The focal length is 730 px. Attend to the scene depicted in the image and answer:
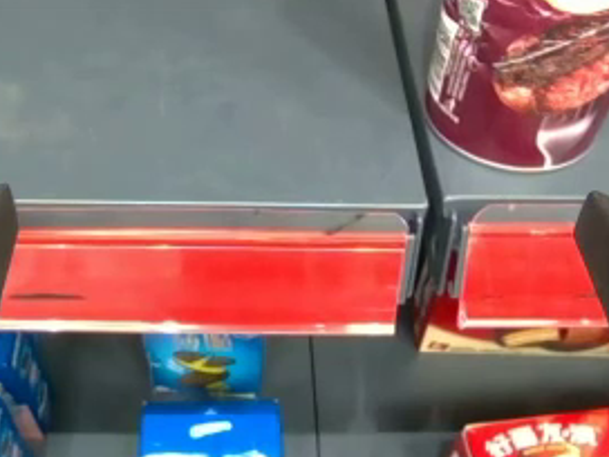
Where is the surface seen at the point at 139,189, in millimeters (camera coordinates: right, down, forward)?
(-57, -13, 247)

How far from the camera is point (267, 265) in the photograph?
247 millimetres

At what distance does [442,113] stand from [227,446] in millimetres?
304

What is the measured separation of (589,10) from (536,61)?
0.070 feet

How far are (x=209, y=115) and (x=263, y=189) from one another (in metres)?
0.04

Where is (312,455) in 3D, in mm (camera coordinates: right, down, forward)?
(4, 192, 616)

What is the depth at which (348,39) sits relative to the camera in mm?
307

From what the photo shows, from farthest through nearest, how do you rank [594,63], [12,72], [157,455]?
[157,455]
[12,72]
[594,63]

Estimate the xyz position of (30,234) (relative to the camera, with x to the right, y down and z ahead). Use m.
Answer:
(-0.092, 0.002, 0.236)

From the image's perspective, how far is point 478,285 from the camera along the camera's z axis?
0.27 metres

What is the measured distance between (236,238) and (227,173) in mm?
26

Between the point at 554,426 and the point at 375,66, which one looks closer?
the point at 375,66

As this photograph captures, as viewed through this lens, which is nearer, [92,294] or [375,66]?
[92,294]

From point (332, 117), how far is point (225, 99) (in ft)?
0.14

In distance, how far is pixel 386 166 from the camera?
265 millimetres

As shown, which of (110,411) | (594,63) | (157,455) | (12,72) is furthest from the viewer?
(110,411)

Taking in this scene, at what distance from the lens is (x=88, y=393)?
2.028 feet

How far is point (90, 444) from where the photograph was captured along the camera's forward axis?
59.1 cm

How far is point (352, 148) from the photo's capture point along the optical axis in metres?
0.27

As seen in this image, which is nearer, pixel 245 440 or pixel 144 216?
pixel 144 216

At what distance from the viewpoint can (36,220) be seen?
238mm

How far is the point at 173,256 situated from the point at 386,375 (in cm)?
45.6

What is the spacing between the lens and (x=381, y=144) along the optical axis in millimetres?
270
